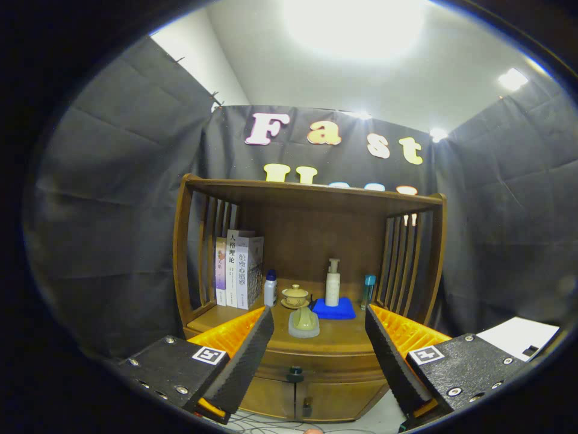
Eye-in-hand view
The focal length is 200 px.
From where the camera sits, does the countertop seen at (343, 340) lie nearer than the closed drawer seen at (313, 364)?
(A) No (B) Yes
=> (A) No
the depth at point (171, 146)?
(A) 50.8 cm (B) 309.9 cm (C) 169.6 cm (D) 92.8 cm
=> (D) 92.8 cm
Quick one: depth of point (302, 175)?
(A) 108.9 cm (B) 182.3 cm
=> (A) 108.9 cm
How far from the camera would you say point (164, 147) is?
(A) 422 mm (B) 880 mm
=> (B) 880 mm
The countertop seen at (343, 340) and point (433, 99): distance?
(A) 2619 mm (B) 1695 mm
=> (A) 2619 mm
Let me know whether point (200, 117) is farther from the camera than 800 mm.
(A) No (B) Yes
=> (B) Yes
